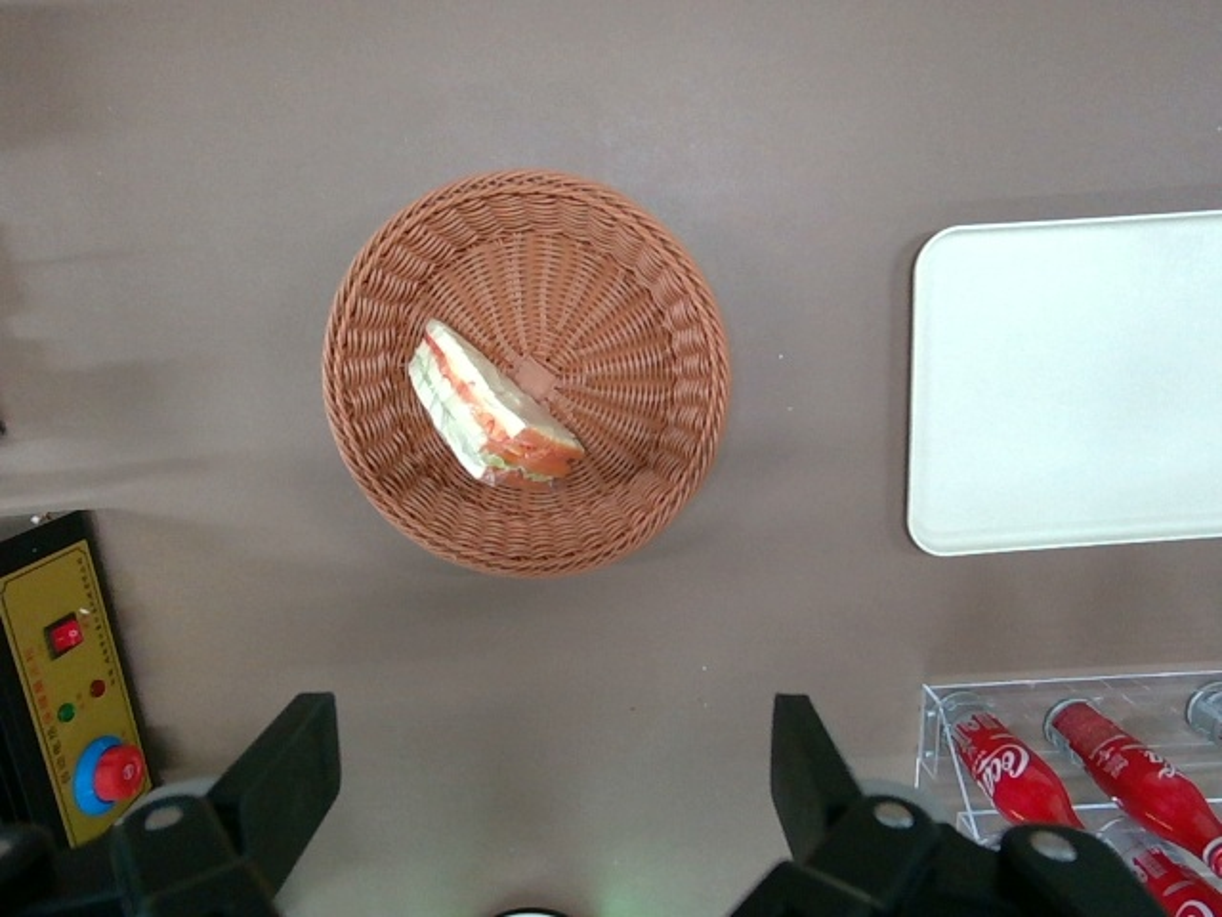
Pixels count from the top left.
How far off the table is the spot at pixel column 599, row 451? 0.6 inches
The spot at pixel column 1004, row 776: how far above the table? 4.2 inches
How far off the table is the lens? 23.2 inches
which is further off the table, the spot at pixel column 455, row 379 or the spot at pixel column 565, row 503 the spot at pixel column 455, row 379
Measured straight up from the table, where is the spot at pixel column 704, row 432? 2.2 inches
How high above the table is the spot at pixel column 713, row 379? 2.3 inches
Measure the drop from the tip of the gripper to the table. 17.4 inches
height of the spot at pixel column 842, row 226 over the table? 0.0 inches
